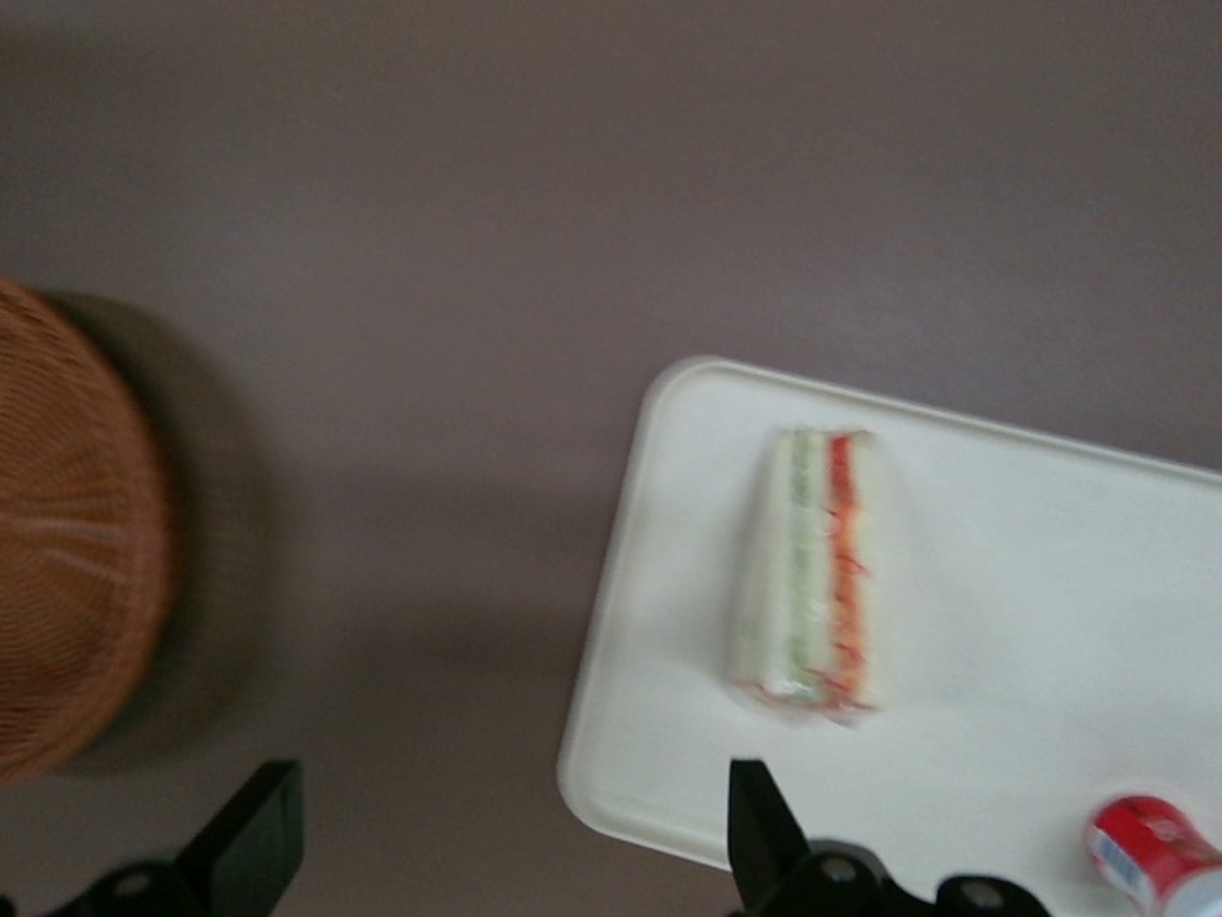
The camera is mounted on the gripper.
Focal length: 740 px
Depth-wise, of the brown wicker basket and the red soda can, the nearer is the red soda can.
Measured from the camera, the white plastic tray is 370 millimetres away.
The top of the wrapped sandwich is 35 millimetres above the table.
